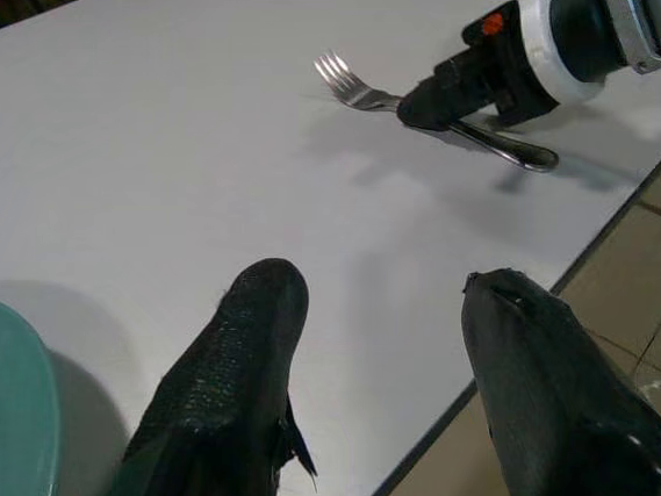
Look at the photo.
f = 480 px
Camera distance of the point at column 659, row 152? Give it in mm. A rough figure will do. approx. 256 mm
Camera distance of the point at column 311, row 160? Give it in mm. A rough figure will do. approx. 296 mm
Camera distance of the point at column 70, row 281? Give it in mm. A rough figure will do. approx. 257 mm
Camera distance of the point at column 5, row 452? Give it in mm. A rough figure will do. approx. 172 mm
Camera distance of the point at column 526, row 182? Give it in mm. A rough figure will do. approx. 257 mm
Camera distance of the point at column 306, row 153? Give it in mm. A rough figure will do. approx. 301 mm
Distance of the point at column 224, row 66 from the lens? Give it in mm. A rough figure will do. approx. 393 mm
